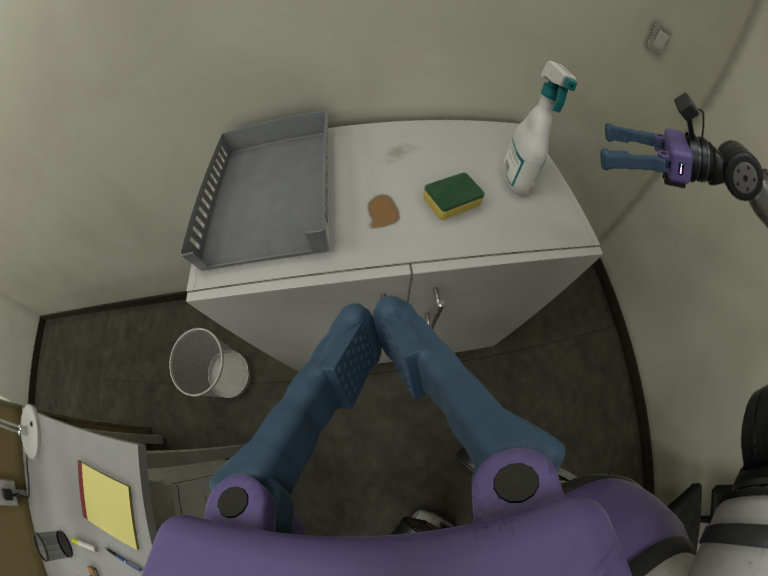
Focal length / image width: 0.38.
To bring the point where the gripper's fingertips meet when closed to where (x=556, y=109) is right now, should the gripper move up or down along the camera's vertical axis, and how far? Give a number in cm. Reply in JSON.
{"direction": "up", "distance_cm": 29.4}

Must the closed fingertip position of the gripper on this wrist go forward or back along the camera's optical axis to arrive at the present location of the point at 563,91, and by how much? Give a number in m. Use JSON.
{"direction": "forward", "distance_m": 0.172}

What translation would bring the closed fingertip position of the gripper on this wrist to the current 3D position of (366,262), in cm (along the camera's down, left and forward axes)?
(-5.8, 2.5, 32.3)

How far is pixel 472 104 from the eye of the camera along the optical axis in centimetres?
60.3

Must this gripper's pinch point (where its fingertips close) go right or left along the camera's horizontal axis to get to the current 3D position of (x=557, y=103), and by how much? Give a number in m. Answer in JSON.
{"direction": "right", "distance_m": 0.266}

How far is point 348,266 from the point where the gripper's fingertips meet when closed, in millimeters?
328

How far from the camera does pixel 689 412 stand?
66.3 cm

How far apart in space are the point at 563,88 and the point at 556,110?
41 millimetres

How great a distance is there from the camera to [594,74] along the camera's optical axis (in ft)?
1.558

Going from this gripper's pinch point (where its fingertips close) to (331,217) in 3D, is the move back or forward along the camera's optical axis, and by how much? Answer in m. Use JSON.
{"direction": "forward", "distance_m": 0.363}

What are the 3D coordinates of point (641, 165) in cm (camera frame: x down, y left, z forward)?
(-15.7, -32.9, 24.5)

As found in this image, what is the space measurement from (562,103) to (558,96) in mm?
13

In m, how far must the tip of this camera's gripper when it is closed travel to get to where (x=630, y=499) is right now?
0.387

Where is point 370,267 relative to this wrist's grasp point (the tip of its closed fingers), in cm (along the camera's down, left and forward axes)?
(-5.0, 1.8, 32.2)

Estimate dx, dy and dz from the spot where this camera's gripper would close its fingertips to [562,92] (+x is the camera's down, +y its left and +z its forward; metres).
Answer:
(-0.310, -0.270, 0.174)

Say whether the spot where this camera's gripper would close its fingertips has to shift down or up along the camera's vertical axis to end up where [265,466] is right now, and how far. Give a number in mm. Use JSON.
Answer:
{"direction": "down", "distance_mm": 31}

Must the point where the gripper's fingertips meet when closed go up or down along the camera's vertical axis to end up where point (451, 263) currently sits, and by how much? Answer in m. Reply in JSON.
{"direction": "up", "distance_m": 0.057}

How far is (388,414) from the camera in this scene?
42.74 inches

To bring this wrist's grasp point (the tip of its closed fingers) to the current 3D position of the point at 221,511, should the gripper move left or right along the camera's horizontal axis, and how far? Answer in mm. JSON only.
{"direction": "left", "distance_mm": 36}
